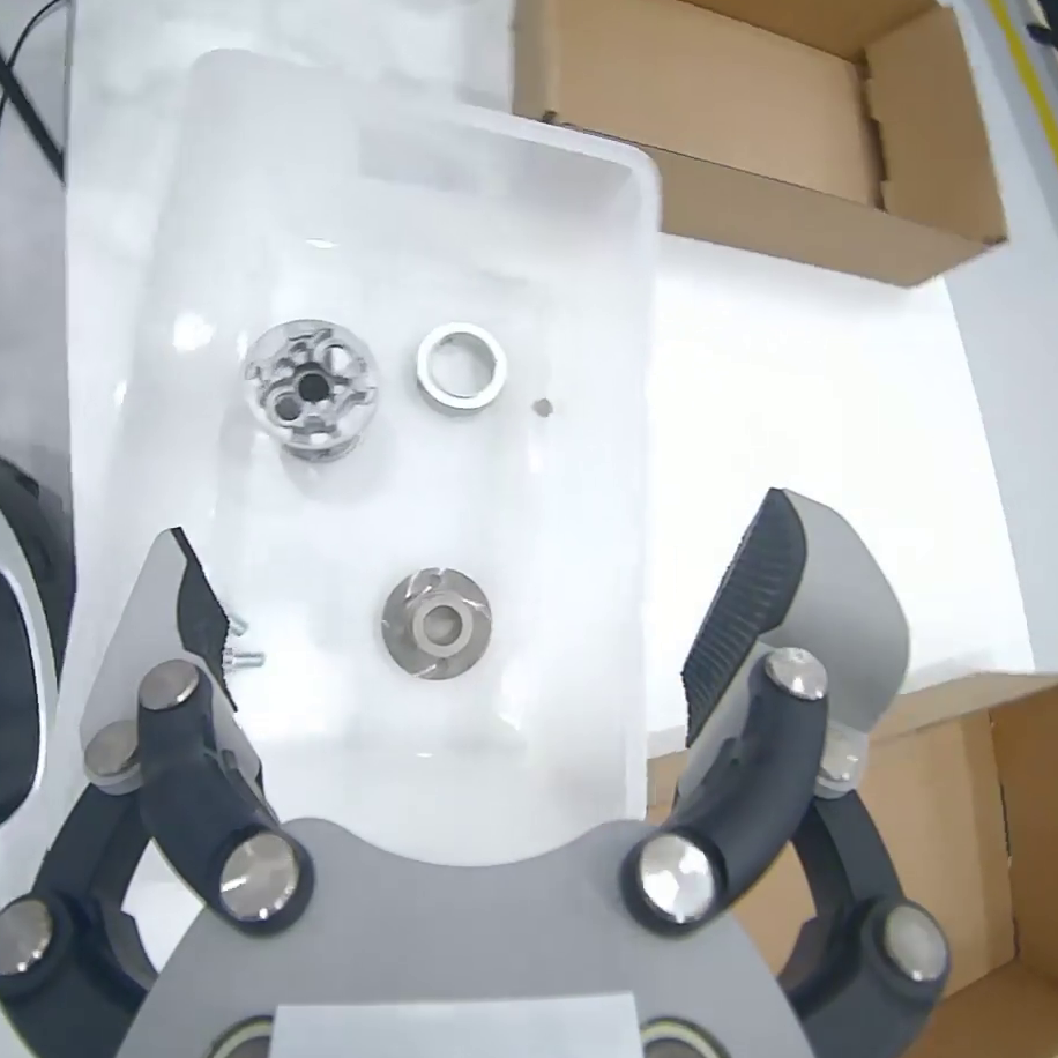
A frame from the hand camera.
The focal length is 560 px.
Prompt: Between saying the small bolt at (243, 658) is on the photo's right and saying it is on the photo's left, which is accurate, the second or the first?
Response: The second.

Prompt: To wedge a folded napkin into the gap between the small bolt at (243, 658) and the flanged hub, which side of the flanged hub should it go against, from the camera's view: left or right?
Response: Left.

